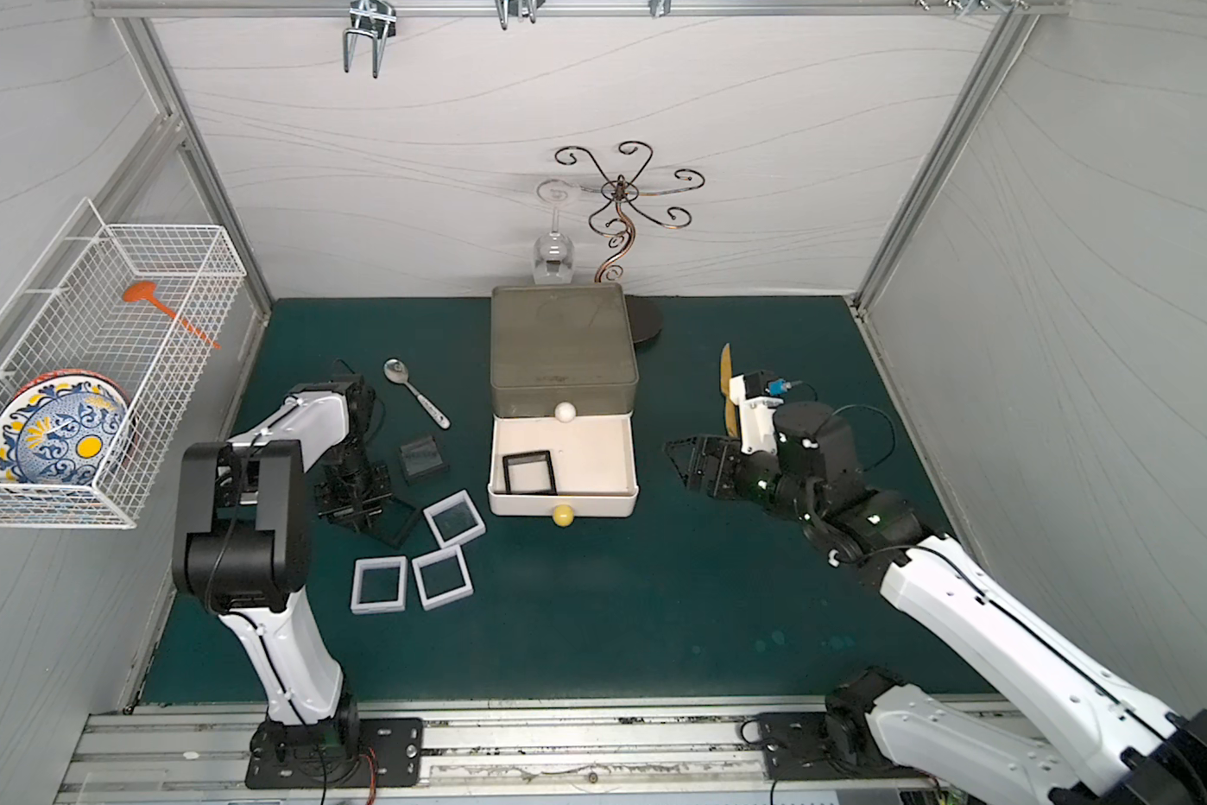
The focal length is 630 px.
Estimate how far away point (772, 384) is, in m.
0.696
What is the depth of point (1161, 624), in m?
0.488
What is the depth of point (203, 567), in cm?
50.0
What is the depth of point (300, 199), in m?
1.091
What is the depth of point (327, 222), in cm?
112.4
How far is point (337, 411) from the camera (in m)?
0.701
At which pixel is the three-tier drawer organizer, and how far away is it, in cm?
(565, 381), 85.3 cm
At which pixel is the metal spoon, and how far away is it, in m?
(394, 369), 1.110 m
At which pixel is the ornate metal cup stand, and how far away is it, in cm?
(611, 219), 87.2 cm
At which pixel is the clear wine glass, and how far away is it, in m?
(552, 252), 0.971 m
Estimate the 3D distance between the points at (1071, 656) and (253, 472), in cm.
64.9
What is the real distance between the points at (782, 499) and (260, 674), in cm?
53.0
